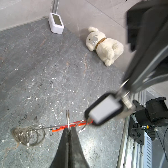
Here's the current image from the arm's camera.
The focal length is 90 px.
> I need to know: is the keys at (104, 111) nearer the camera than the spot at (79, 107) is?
yes
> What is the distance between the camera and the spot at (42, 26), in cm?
The depth is 54.1 centimetres.
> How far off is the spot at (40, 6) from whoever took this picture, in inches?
I'd estimate 20.9 inches.
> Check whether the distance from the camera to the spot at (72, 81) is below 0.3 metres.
no
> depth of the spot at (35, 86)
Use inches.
The spot at (35, 86) sits about 13.5 inches away.
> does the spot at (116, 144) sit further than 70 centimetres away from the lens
no
